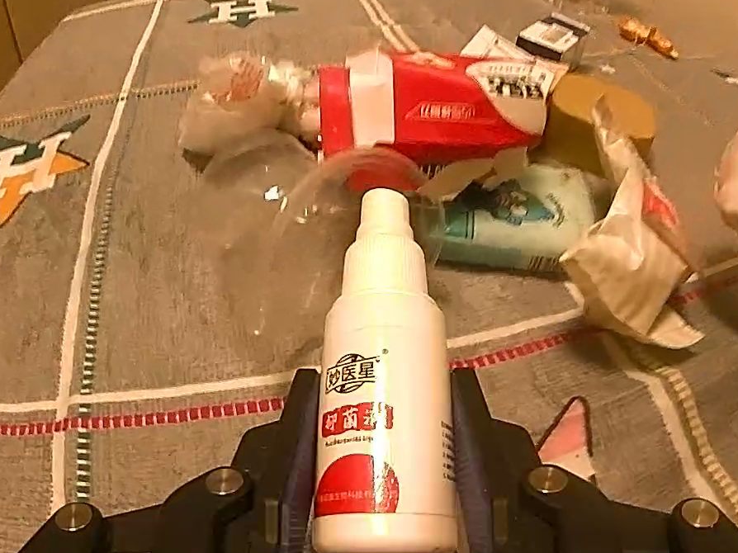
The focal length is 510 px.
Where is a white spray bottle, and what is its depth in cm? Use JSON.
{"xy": [387, 502], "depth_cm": 8.6}
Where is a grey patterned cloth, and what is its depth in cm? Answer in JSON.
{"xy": [52, 356], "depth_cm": 16.1}
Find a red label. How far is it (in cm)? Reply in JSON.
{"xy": [355, 416], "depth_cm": 9.8}
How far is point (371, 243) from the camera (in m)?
0.131
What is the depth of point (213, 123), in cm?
23.2
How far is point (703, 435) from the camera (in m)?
0.150
